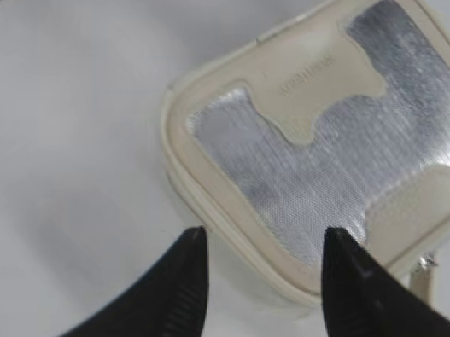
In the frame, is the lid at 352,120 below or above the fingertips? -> above
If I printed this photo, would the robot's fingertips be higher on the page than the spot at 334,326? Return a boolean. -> true
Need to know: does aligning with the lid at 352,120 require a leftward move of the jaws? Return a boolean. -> false
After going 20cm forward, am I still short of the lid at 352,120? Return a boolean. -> false
